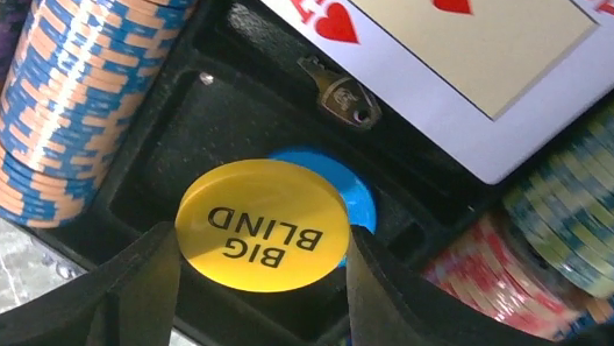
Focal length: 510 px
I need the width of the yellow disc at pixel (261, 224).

48 millimeters

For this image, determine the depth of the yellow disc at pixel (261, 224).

141 millimeters

